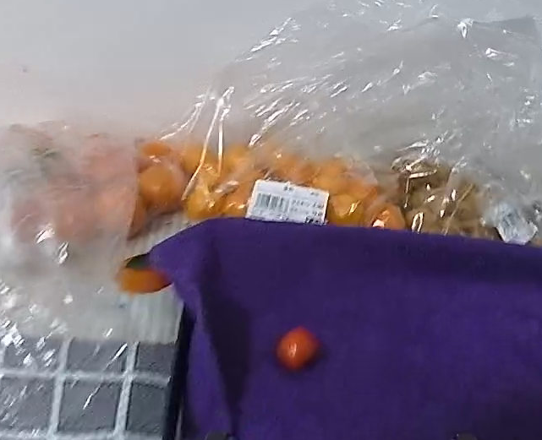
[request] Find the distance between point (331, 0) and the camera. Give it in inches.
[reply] 15.5 inches
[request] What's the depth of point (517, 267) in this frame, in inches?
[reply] 13.6 inches
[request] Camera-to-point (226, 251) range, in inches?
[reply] 13.2 inches
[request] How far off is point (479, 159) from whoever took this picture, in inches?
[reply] 15.6 inches
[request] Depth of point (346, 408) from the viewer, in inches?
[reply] 10.7 inches
